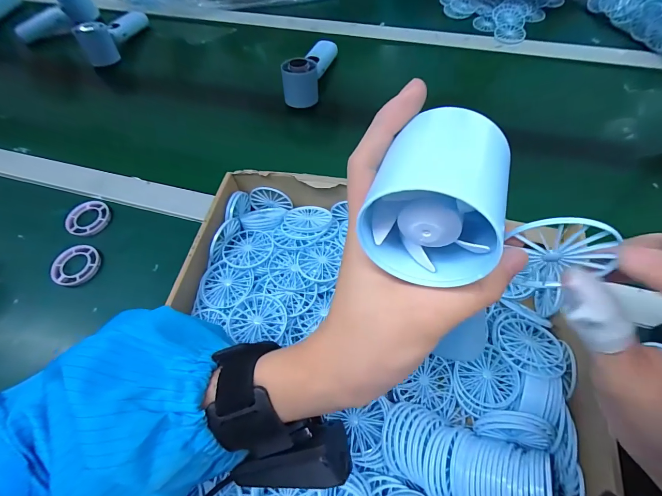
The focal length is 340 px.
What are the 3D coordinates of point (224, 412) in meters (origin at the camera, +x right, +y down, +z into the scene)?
(-0.054, 0.084, 0.175)

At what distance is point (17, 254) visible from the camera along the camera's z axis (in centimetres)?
41.2

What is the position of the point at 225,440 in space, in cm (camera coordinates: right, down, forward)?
(-5.5, 10.1, 18.0)

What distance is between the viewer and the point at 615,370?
14.1 centimetres

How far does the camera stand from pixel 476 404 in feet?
0.920

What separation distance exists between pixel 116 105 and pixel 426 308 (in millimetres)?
845

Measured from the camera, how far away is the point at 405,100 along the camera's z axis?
0.459ft

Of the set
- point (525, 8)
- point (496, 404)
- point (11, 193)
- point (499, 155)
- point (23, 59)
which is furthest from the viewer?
point (23, 59)

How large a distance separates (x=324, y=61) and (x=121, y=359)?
0.537 m

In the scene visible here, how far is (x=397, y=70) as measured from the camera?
0.631m

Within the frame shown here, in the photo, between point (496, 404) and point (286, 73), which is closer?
point (496, 404)

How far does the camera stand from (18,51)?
2.620 ft

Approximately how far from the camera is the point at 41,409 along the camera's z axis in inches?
7.09

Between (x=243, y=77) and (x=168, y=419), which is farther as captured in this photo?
(x=243, y=77)

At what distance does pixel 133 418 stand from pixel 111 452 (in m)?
0.015

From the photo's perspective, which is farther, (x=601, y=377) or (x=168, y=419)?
(x=168, y=419)

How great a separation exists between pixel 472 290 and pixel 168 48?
0.862 meters

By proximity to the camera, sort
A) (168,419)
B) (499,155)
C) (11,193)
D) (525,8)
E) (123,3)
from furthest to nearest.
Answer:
(123,3)
(525,8)
(11,193)
(168,419)
(499,155)

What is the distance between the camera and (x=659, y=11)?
1.664ft

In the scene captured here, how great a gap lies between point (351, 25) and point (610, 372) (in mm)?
676

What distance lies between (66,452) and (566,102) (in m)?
0.813

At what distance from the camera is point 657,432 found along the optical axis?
5.28 inches

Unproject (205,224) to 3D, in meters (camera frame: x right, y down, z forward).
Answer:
(-0.121, -0.023, 0.330)
